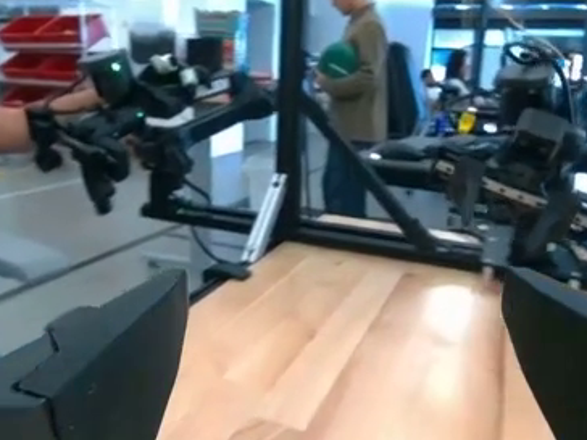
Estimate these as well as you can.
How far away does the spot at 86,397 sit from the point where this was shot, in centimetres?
about 6.9 centimetres
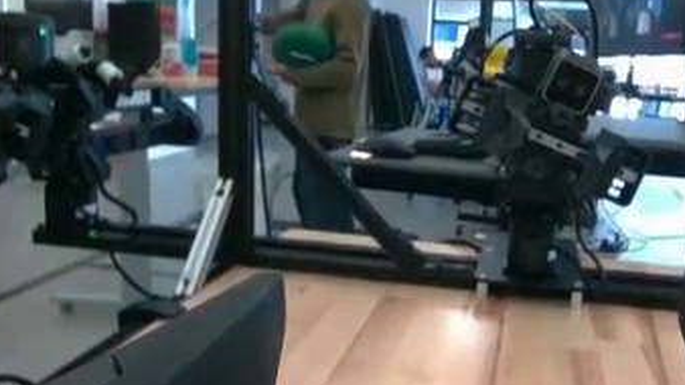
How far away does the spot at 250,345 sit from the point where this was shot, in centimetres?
about 9.4 centimetres
